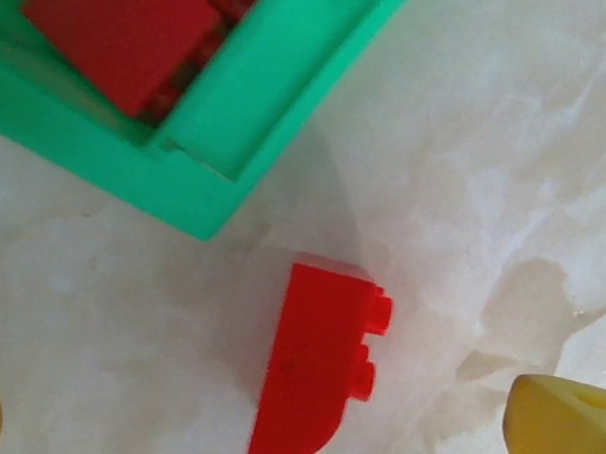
Say whether pixel (162, 438) is located less than 15 inches from the camera that shot this. True or false? -> true
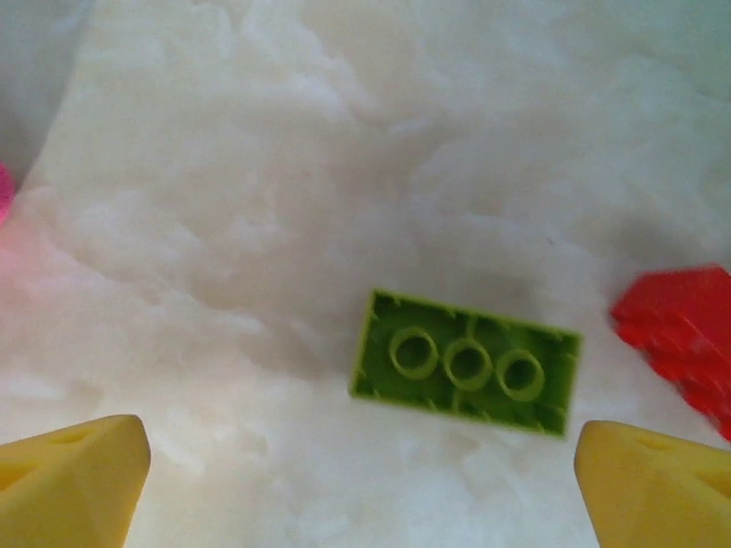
Say whether pixel (727, 440) is located less than 10 inches from the camera that shot this. True or false? -> true
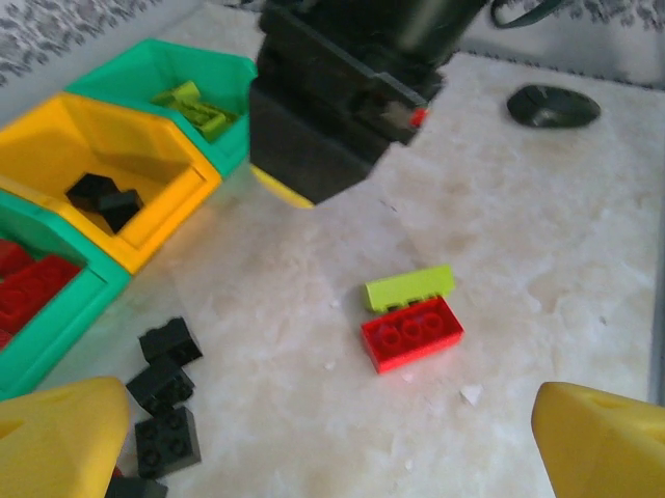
Say whether pixel (400, 455) is located less than 20 inches from the camera that shot this. True or false? -> true
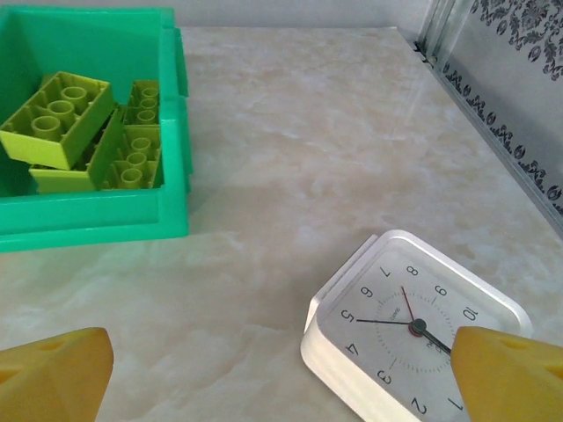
Say whether pixel (94, 318) is located less than 20 inches from the camera that shot this. True or false? -> true
